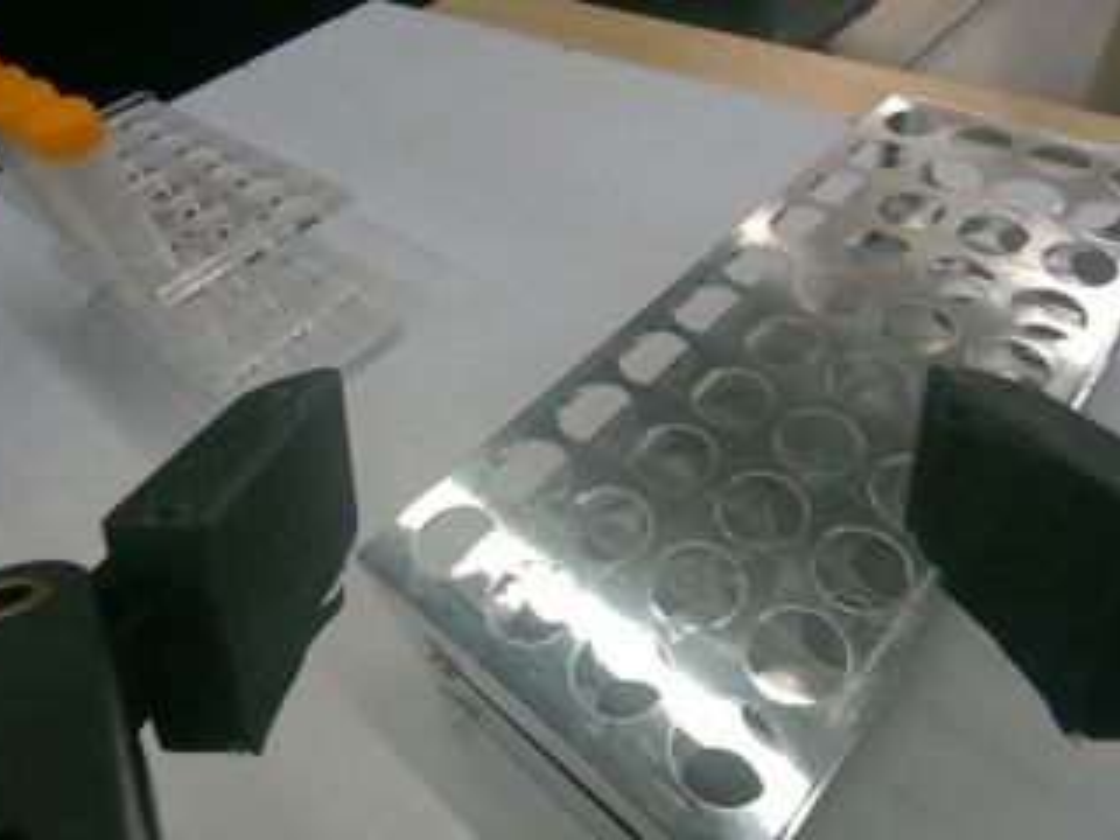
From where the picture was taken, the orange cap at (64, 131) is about 22.6cm away.
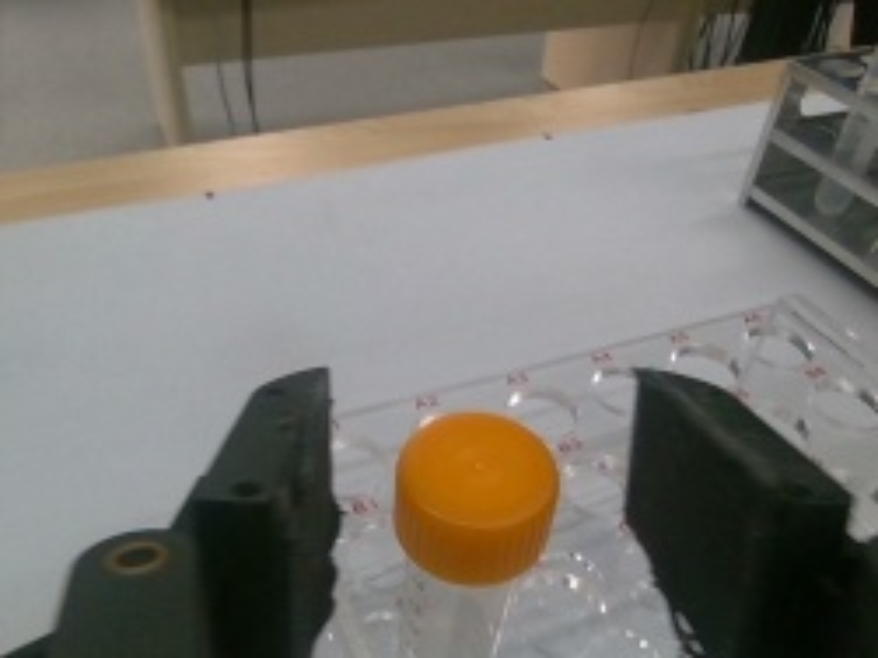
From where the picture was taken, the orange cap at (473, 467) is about 9.5cm away.
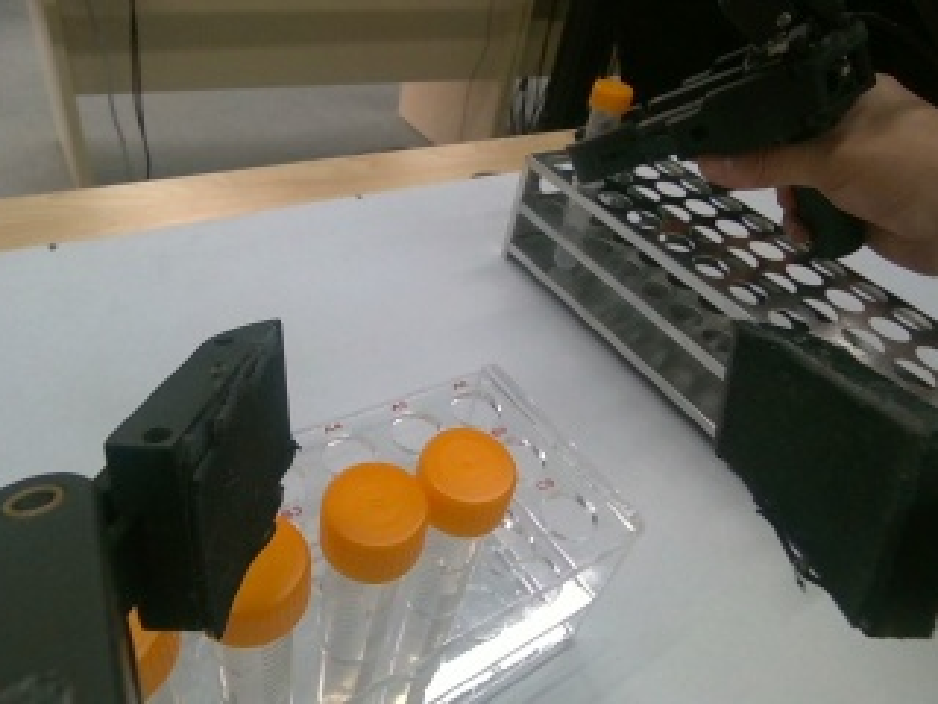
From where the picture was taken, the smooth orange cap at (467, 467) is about 13.1cm away.
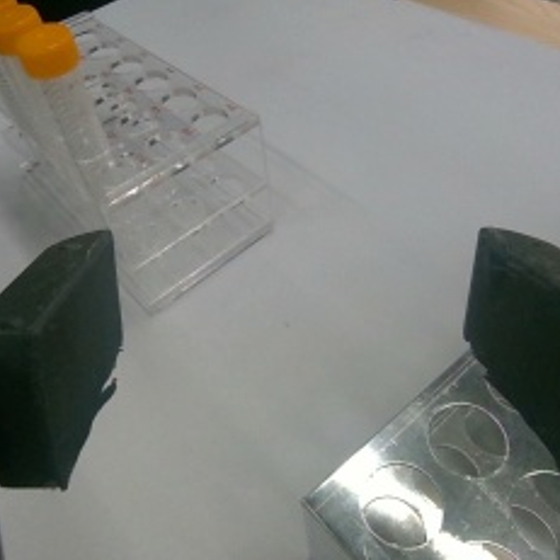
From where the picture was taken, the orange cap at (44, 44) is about 18.5cm away.
